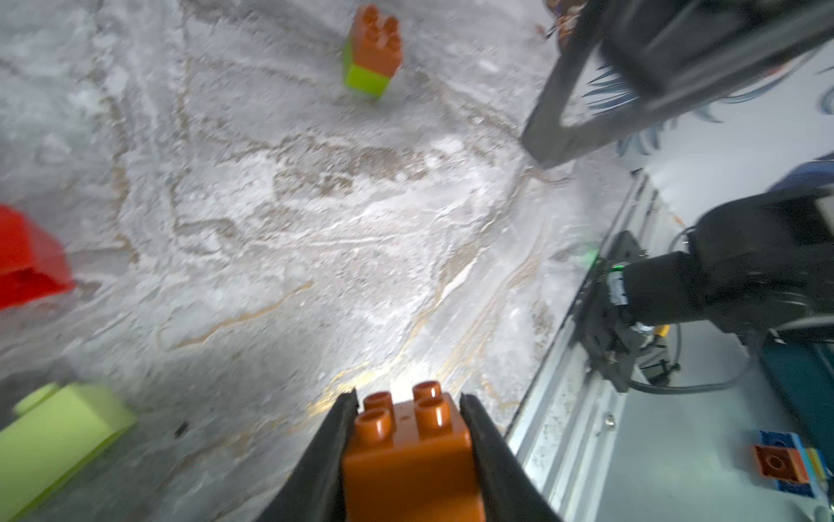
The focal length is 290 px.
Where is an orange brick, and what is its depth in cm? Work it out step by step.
Position in the image: (406, 459)
Opposite edges: (342, 466), (472, 449)
Apparent size = √((472 − 342)² + (466 − 449)²) = 131 px
Real size ≈ 3.0 cm
Depth = focal length × real size / apparent size = 290 × 3.0 / 131 = 6.6 cm
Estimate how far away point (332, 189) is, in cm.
18.3
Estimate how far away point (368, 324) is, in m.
0.17
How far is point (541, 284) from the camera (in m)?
0.26
